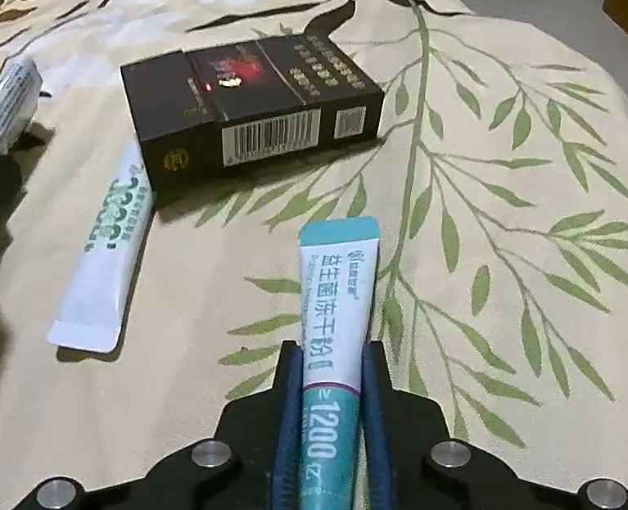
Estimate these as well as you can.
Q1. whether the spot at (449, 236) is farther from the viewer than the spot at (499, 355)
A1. yep

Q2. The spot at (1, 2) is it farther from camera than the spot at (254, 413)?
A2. yep

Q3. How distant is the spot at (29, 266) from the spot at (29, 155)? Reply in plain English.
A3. The distance is about 6.8cm.

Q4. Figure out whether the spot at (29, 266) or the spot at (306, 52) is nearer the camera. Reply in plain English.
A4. The spot at (29, 266), I think.

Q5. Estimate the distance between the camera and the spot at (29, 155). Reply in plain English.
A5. Estimated at 20.1cm.

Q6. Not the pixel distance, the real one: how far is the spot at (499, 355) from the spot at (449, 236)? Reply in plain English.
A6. Best guess: 4.4cm.

